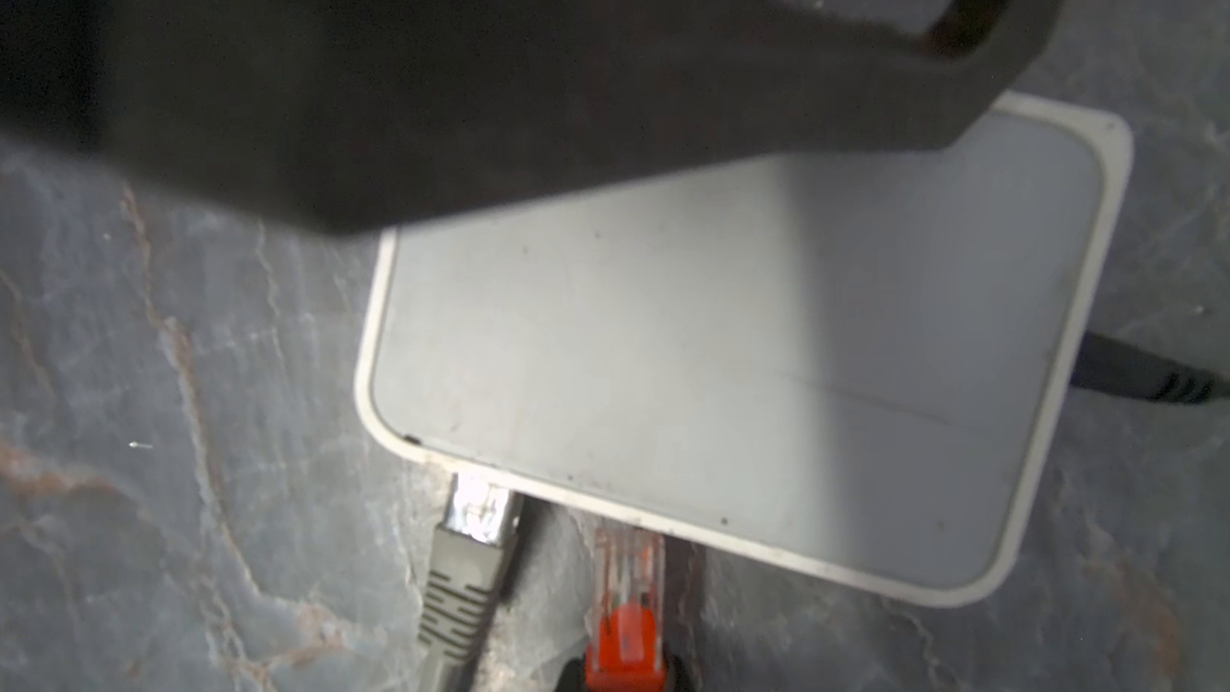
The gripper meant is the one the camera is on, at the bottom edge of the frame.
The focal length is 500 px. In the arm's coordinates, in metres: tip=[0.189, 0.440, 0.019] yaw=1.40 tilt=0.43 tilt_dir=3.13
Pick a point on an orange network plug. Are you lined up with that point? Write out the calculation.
Orange network plug: pixel (630, 615)
Spot straight below the gripper: (615, 664)
Offset right in the image ≈ 0.004 m
Offset up in the image ≈ 0.016 m
Image right, in the arm's axes = (cos(yaw), sin(yaw)) = (cos(1.40), sin(1.40)) = (0.170, 0.985)
Image up, in the arm's axes = (-sin(yaw), cos(yaw)) = (-0.985, 0.170)
Move = offset right × image right + offset up × image up = 0.004 × (0.170, 0.985) + 0.016 × (-0.985, 0.170) = (-0.015, 0.007) m
Goal = tip + move = (0.189, 0.440) + (-0.015, 0.007) = (0.174, 0.447) m
Distance to move = √((-0.015)² + 0.007²) = 0.017 m
Lined up (within 0.02 m)? 0.017 < 0.02, so yes
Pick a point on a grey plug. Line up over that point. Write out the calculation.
Grey plug: pixel (470, 544)
Spot straight below the gripper: (615, 664)
Offset right in the image ≈ -0.027 m
Offset up in the image ≈ 0.025 m
Image right, in the arm's axes = (cos(yaw), sin(yaw)) = (cos(1.40), sin(1.40)) = (0.170, 0.985)
Image up, in the arm's axes = (-sin(yaw), cos(yaw)) = (-0.985, 0.170)
Move = offset right × image right + offset up × image up = -0.027 × (0.170, 0.985) + 0.025 × (-0.985, 0.170) = (-0.029, -0.022) m
Goal = tip + move = (0.189, 0.440) + (-0.029, -0.022) = (0.160, 0.418) m
Distance to move = √((-0.029)² + (-0.022)²) = 0.036 m
Lined up before the move (within 0.02 m)? 0.036 ≥ 0.02, so no
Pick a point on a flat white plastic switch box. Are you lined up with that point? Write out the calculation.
Flat white plastic switch box: pixel (745, 343)
Spot straight below the gripper: (615, 664)
Offset right in the image ≈ 0.022 m
Offset up in the image ≈ 0.059 m
Image right, in the arm's axes = (cos(yaw), sin(yaw)) = (cos(1.40), sin(1.40)) = (0.170, 0.985)
Image up, in the arm's axes = (-sin(yaw), cos(yaw)) = (-0.985, 0.170)
Move = offset right × image right + offset up × image up = 0.022 × (0.170, 0.985) + 0.059 × (-0.985, 0.170) = (-0.054, 0.032) m
Goal = tip + move = (0.189, 0.440) + (-0.054, 0.032) = (0.135, 0.472) m
Distance to move = √((-0.054)² + 0.032²) = 0.063 m
Lined up (within 0.02 m)? 0.063 ≥ 0.02, so no
